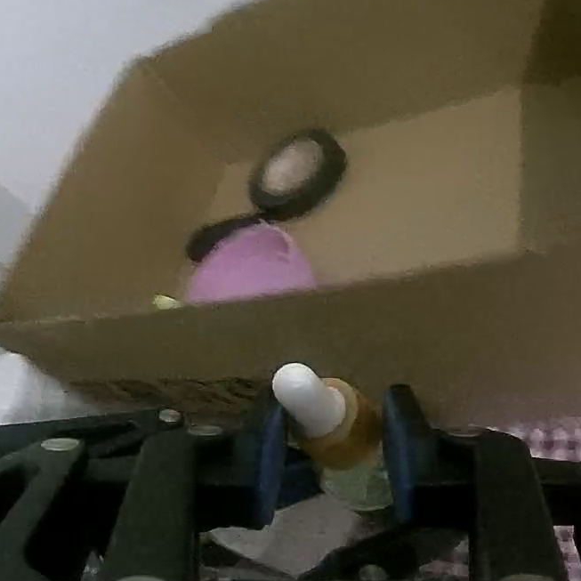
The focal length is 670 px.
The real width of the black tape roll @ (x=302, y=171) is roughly 6.2 centimeters.
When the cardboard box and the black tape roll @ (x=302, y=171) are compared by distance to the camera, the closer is the cardboard box.
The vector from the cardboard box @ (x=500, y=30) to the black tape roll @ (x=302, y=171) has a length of 14.5 centimeters.
